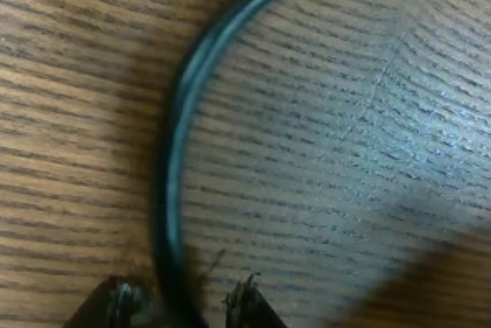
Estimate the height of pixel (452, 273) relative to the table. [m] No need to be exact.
0.00 m.
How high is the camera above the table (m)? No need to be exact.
0.09 m.
